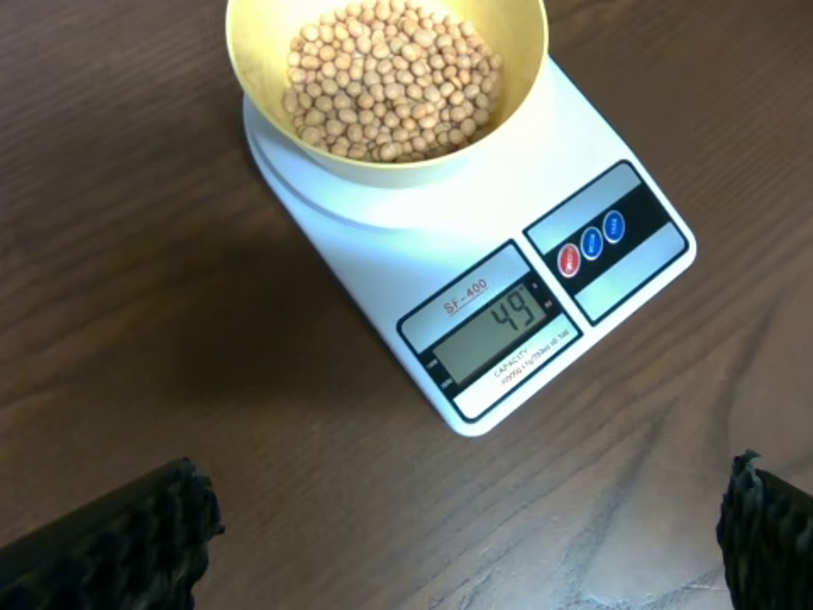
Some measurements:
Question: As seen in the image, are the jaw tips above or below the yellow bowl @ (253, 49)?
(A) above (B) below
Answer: (B) below

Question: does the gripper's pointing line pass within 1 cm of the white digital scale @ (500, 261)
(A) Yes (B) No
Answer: (B) No

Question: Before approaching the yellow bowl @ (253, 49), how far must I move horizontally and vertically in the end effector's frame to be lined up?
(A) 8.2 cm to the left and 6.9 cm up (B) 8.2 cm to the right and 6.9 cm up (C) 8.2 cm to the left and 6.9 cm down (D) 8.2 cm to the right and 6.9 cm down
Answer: (A) 8.2 cm to the left and 6.9 cm up

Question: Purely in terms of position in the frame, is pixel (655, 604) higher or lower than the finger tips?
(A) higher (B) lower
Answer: (B) lower

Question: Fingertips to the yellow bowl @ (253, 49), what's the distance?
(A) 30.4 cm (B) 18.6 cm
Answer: (B) 18.6 cm

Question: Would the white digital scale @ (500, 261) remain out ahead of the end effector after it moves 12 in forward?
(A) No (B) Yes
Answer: (A) No

